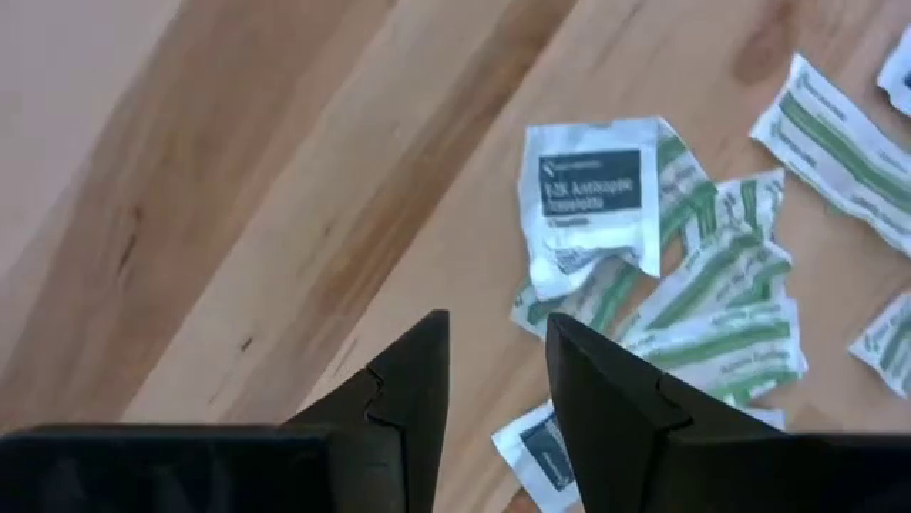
(1) A hand reaching in from which edge of the photo is less likely to knock the green strip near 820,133, left or right?
Solution: left
(2) If you scatter-plot the objects' pixel coordinates on matplotlib's default y-up axes without inverting them, which of the green strip or the square packet near 590,213 is plotted lower?
Solution: the green strip
(3) Rotating the picture 90 degrees counterclockwise, which would sit farther right, the square packet near 590,213 or the green strip?
Solution: the square packet
(4) Nudge the square packet near 590,213 a little rightward in the picture: are the green strip and the square packet near 590,213 then further apart or closer together?
Solution: closer together
